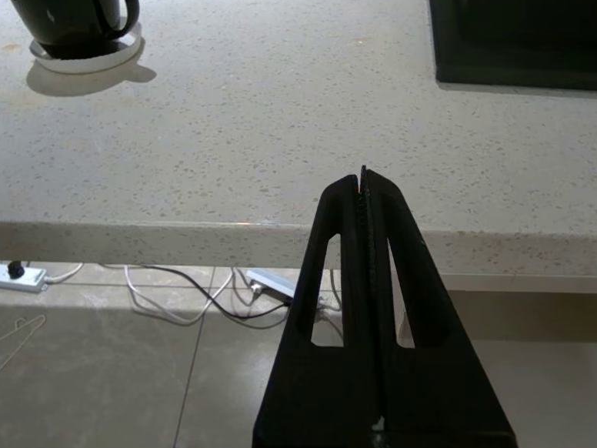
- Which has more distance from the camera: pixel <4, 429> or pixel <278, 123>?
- pixel <4, 429>
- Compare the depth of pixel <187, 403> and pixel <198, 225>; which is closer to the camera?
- pixel <198, 225>
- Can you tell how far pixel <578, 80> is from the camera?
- 15 inches
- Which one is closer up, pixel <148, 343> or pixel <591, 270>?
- pixel <591, 270>
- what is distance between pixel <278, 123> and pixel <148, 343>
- 40 inches
